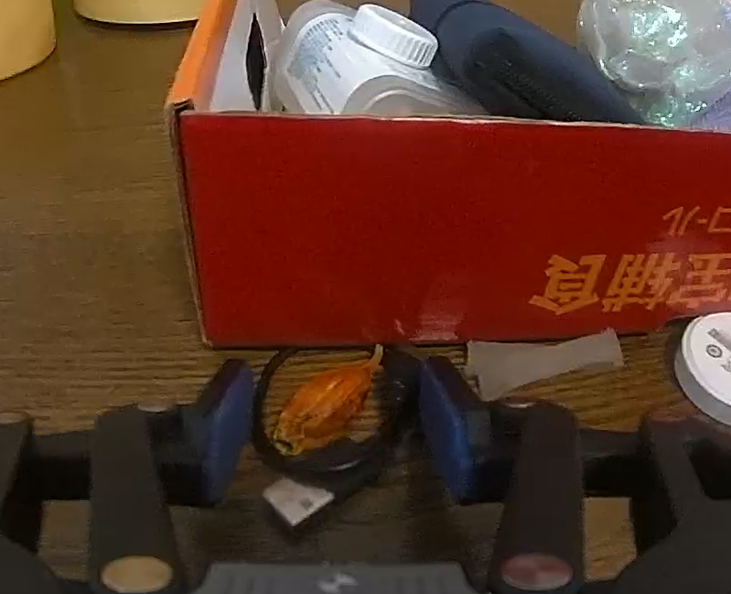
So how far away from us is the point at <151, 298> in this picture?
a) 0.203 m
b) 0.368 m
a)
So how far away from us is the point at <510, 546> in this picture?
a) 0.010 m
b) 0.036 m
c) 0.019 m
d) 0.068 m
d)
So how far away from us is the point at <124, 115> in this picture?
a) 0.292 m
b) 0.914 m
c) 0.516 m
a)
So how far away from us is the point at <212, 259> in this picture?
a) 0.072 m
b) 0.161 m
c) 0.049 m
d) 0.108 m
b)
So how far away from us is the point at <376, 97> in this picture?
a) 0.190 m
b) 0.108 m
a)
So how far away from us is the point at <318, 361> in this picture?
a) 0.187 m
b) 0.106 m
a)
